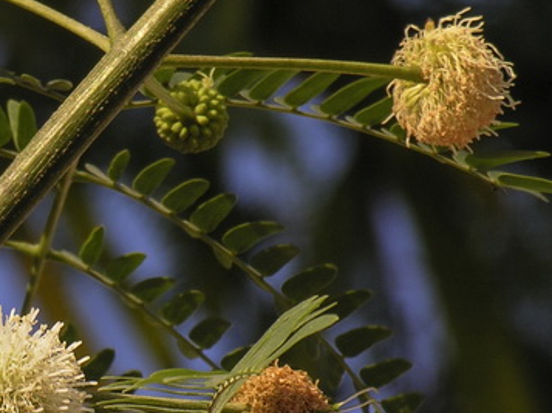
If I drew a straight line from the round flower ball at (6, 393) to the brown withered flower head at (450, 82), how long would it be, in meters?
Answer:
0.075
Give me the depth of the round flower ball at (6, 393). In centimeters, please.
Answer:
23.7
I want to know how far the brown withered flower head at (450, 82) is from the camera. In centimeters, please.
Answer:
27.1
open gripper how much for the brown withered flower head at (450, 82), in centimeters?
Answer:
1.5
